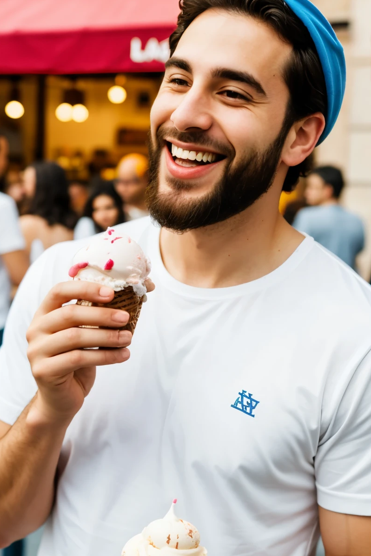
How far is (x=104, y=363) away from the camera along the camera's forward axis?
143 cm

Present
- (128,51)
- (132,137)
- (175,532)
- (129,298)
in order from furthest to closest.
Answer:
(132,137), (128,51), (129,298), (175,532)

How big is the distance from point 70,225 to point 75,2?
4.38 m

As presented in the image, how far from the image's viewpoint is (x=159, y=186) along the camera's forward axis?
177 centimetres

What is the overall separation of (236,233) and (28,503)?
2.69 feet

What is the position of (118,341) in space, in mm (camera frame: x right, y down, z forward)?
(-136, 129, 1419)

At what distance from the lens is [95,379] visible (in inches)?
63.9

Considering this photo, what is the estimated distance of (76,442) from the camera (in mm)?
1660

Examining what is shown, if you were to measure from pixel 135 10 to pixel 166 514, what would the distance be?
754cm

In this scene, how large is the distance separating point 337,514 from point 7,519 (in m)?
0.78

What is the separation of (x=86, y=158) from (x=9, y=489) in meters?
9.84

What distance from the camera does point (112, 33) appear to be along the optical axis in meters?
7.64

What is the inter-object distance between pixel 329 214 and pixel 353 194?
2.35 m

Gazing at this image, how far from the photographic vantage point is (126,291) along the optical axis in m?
1.57

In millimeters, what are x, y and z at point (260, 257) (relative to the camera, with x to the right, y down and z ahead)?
(190, -53, 1772)

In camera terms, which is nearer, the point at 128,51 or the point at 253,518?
the point at 253,518

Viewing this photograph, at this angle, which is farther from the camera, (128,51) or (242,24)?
(128,51)

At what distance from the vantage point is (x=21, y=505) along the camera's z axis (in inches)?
64.5

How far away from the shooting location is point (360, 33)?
8.60 meters

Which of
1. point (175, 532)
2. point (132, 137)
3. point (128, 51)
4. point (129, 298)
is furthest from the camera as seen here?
point (132, 137)

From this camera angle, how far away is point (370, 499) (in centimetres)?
150

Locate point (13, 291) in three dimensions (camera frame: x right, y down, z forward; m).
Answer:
(-1.22, 0.10, 5.01)

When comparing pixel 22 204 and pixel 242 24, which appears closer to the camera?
pixel 242 24
